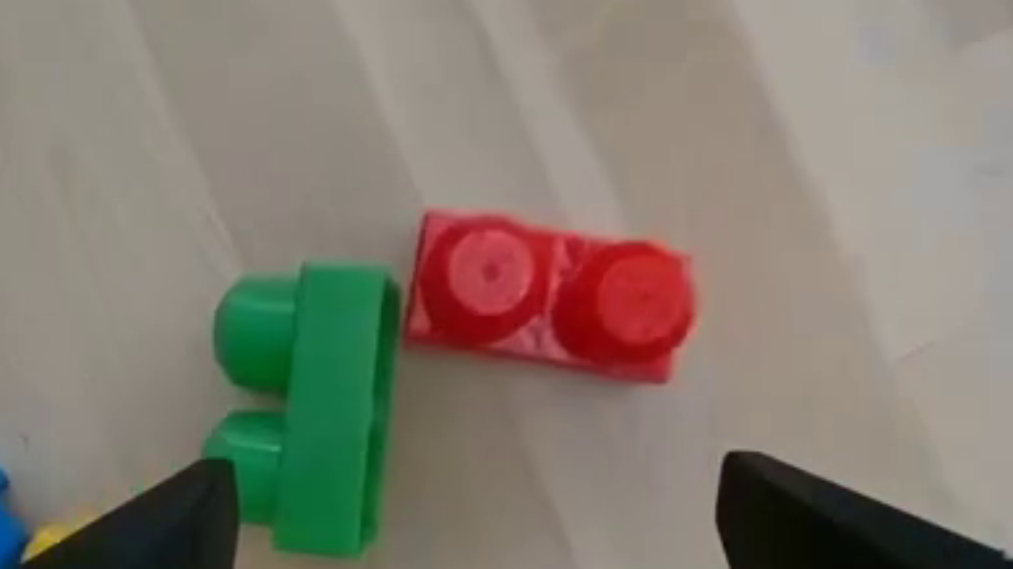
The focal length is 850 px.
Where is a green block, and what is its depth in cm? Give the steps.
Position in the image: (319, 405)
Edge pixels: (288, 551), (312, 265)
Size in the image = sqrt((312 - 288)^2 + (551 - 265)^2) = 287 px
Actual size ≈ 6.3 cm
Distance from the camera = focal length * actual size / size in the image = 850 * 6.3 / 287 = 18.7 cm
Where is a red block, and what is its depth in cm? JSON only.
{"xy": [552, 298], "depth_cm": 18.6}
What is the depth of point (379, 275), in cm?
18.6
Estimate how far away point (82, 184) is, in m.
0.220
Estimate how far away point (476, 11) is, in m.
0.221
